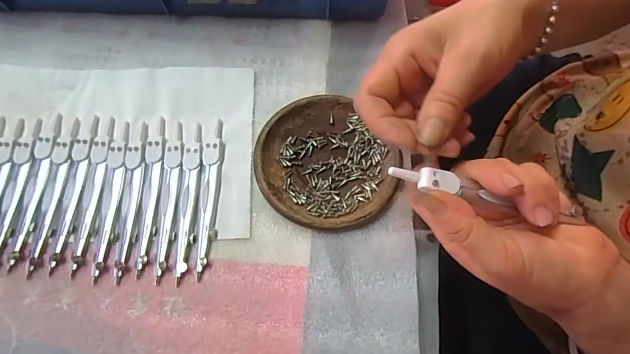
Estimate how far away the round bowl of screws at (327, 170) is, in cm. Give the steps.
Endpoints: (253, 163), (402, 163)
Physical size ≈ 12.1 cm
Size in pixels = 402 - 253 = 149 px
Focal length ≈ 380 px
Distance from the camera = focal length × physical size / size in pixels = 380 × 12.1 / 149 = 30.9 cm
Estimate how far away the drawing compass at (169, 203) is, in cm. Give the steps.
Endpoints: (176, 121), (163, 273)
Physical size ≈ 12.2 cm
Size in pixels = √((176 - 163)² + (273 - 121)²) = 153 px
Distance from the camera = focal length × physical size / size in pixels = 380 × 12.2 / 153 = 30.3 cm
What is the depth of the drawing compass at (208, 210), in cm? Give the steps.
Endpoints: (216, 123), (206, 265)
Physical size ≈ 11.5 cm
Size in pixels = √((216 - 206)² + (265 - 123)²) = 142 px
Distance from the camera = focal length × physical size / size in pixels = 380 × 11.5 / 142 = 30.8 cm
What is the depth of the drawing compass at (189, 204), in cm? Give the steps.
Endpoints: (194, 125), (184, 272)
Physical size ≈ 11.8 cm
Size in pixels = √((194 - 184)² + (272 - 125)²) = 147 px
Distance from the camera = focal length × physical size / size in pixels = 380 × 11.8 / 147 = 30.5 cm
